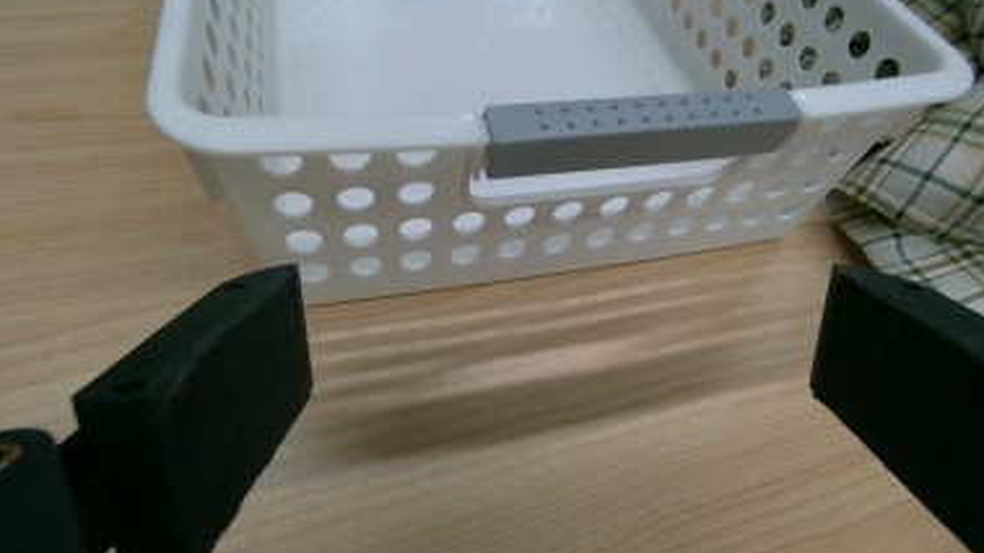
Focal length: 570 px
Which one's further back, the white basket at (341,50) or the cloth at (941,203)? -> white basket
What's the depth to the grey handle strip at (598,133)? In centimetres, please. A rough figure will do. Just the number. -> 12
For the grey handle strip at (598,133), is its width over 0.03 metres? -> no
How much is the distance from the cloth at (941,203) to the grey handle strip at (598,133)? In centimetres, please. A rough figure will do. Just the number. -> 16
